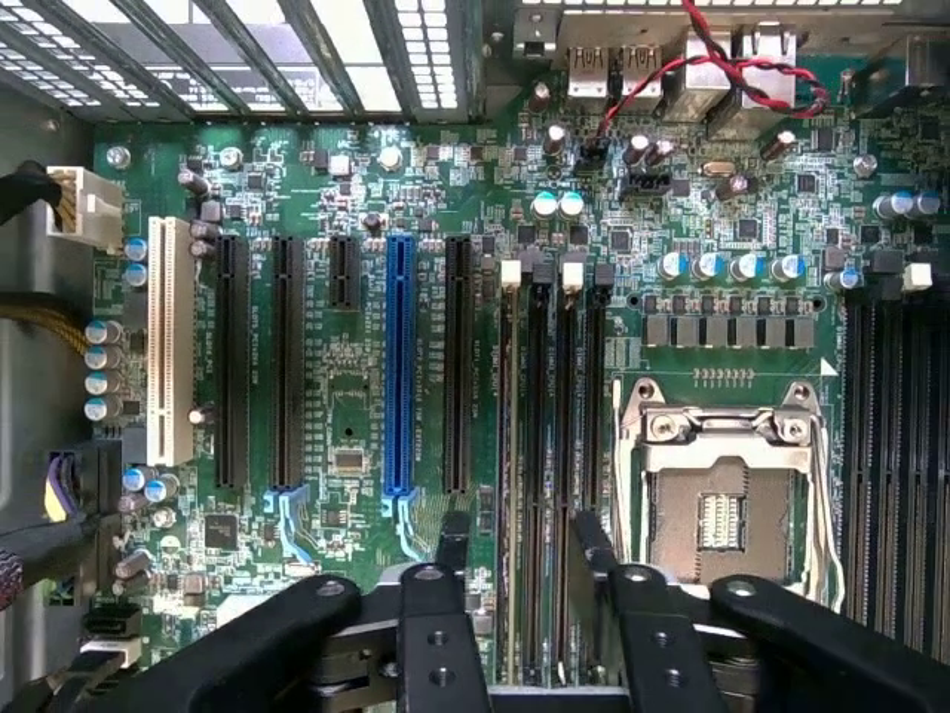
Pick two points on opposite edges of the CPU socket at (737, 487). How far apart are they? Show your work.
Actual size ≈ 6.2 cm
Endpoints: (640, 486), (813, 489)
Size in the image = √((813 − 640)² + (489 − 486)²) = 173 px
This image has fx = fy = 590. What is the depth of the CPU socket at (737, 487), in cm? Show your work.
Distance from the camera = focal length × actual size / size in the image = 590 × 6.2 / 173 = 21.1 cm
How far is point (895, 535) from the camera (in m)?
0.206
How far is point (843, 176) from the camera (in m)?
0.207
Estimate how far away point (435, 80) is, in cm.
17.7
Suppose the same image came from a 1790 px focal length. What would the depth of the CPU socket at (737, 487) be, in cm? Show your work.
Distance from the camera = focal length × actual size / size in the image = 1790 × 6.2 / 173 = 64.2 cm
